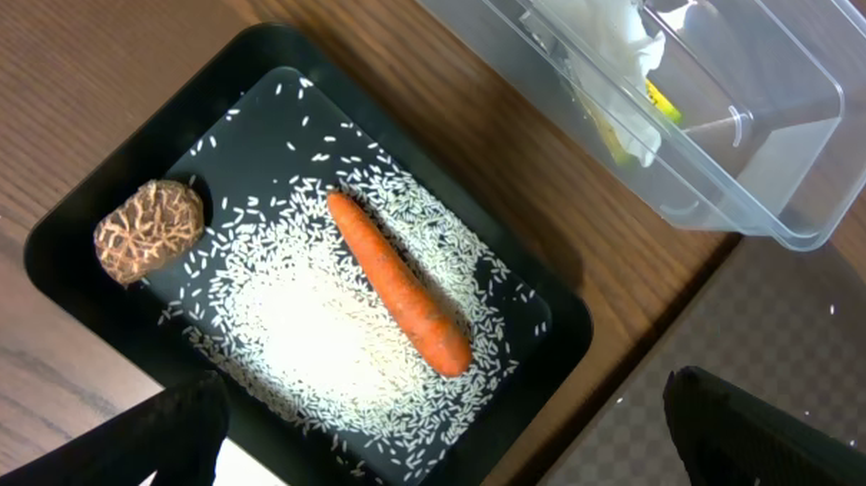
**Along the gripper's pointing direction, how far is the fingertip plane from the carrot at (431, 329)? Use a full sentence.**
Ignoring sideways offset, the carrot is ahead of the fingertips along the gripper's axis by 15.2 centimeters.

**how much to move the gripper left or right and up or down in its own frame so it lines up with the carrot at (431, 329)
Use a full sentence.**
The in-plane displacement from the gripper axis to the carrot at (431, 329) amounts to 0.9 centimeters left and 10.3 centimeters down.

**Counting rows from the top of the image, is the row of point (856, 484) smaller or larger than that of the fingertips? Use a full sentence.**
The row number is larger for point (856, 484).

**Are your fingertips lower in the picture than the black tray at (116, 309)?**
Yes.

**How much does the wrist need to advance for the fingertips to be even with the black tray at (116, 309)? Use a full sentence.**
The remaining forward travel before the fingers are even with the black tray is 14.7 centimeters.

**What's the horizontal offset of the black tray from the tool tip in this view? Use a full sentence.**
The lateral move that lines the hand up with the black tray is 19.0 centimeters left.

